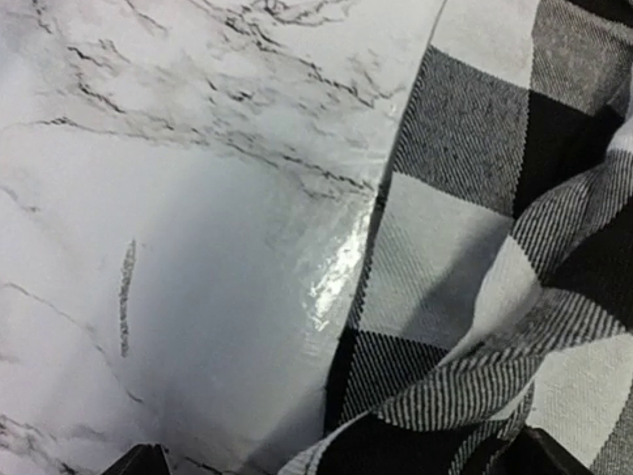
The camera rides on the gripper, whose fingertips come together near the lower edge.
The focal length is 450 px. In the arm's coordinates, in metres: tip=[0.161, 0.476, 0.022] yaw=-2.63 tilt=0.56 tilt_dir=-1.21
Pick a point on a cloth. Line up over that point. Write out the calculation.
Cloth: pixel (536, 321)
Where the gripper would land: (328, 467)
Error right in the picture: about 0.035 m
Error up in the picture: about 0.034 m
Picture right, in the arm's axes = (cos(yaw), sin(yaw)) = (cos(-2.63), sin(-2.63)) = (-0.872, -0.490)
Picture up, in the arm's axes = (-sin(yaw), cos(yaw)) = (0.490, -0.872)
Move = error right * picture right + error up * picture up = 0.035 * (-0.872, -0.490) + 0.034 * (0.490, -0.872) = (-0.014, -0.047) m
Target = tip + move = (0.161, 0.476) + (-0.014, -0.047) = (0.147, 0.429) m
Distance to move = sqrt((-0.014)^2 + (-0.047)^2) = 0.049 m
Lined up before the move (within 0.02 m)? 0.049 >= 0.02, so no
